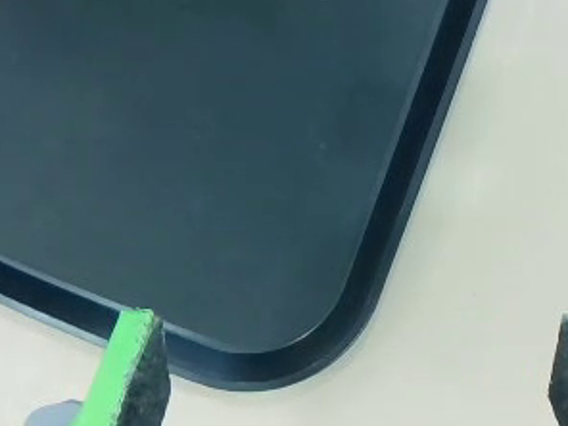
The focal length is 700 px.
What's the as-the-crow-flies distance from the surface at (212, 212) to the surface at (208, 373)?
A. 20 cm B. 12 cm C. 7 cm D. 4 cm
C
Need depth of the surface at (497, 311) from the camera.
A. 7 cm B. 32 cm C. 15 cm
B
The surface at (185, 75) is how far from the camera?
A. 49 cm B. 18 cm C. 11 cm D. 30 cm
D
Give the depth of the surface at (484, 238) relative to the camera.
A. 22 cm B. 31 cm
B
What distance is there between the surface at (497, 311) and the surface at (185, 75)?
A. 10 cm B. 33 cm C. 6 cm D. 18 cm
D
